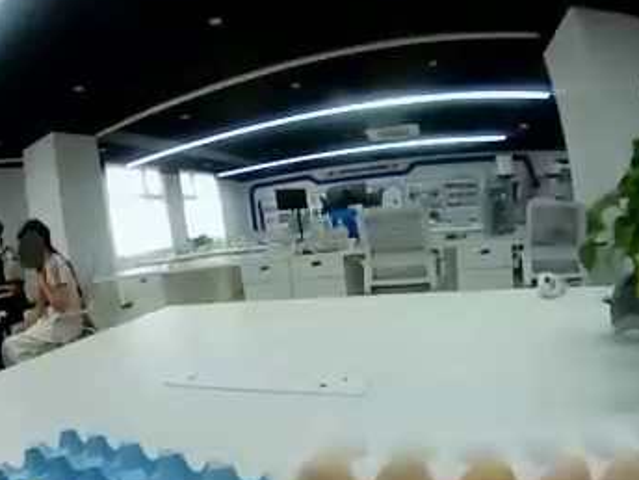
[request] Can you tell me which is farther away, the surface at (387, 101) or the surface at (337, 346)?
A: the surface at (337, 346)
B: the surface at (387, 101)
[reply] B: the surface at (387, 101)
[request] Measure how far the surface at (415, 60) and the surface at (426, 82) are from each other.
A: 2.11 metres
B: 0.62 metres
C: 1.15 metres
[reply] B: 0.62 metres
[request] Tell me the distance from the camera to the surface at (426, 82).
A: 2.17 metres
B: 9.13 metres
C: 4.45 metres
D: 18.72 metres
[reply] C: 4.45 metres
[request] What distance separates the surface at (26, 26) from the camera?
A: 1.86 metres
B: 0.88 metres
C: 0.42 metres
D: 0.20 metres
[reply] A: 1.86 metres
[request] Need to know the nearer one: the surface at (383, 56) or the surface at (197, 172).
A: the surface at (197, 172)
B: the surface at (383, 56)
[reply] B: the surface at (383, 56)
